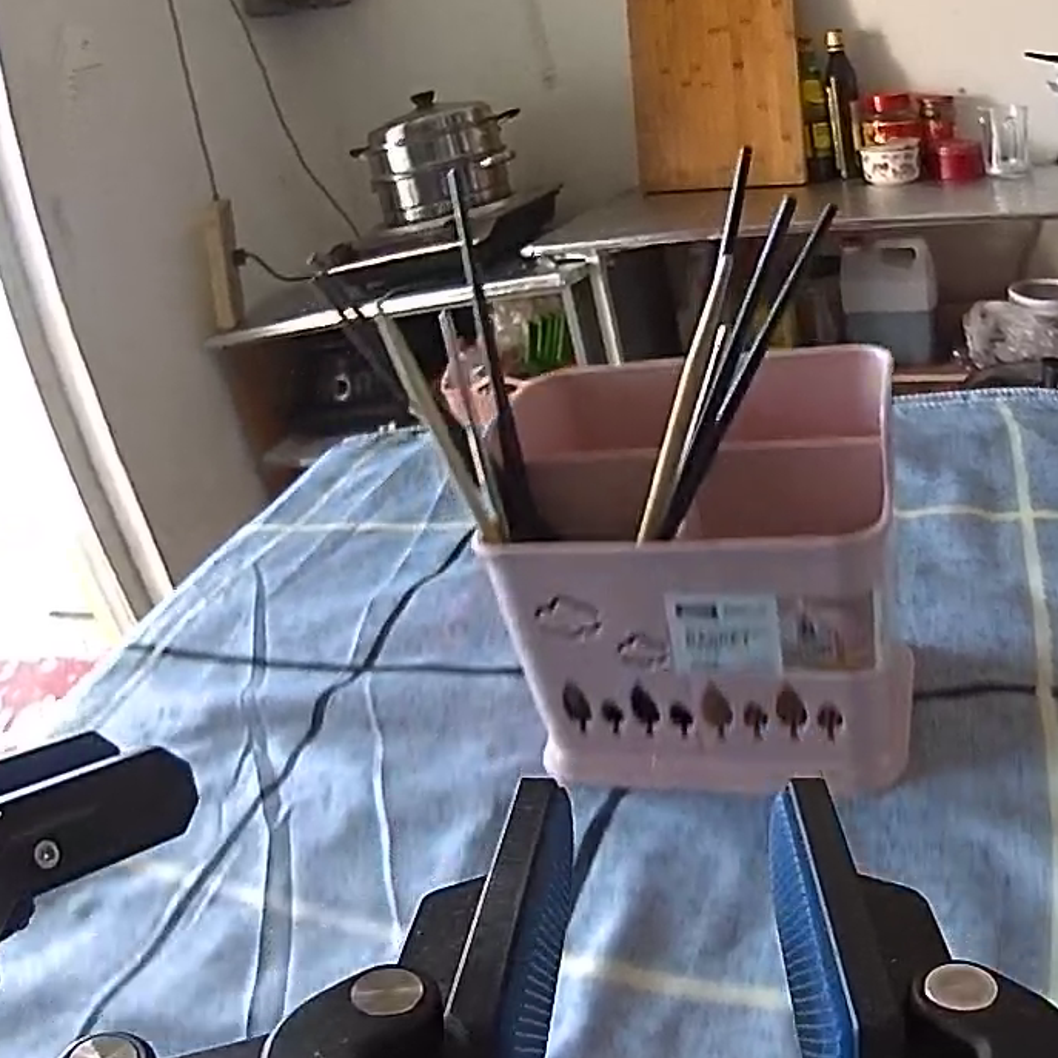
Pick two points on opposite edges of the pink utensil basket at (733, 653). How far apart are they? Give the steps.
Real size ≈ 14.0 cm
Edge pixels: (496, 593), (891, 567)
Size in pixels = √((891 − 496)² + (593 − 567)²) = 396 px
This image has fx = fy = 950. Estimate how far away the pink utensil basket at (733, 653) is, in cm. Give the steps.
Depth = focal length × real size / size in pixels = 950 × 14.0 / 396 = 33.6 cm
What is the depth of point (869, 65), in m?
1.46
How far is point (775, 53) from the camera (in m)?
1.44
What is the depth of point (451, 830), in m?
0.36
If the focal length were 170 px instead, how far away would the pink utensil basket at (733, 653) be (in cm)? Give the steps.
Depth = focal length × real size / size in pixels = 170 × 14.0 / 396 = 6.0 cm
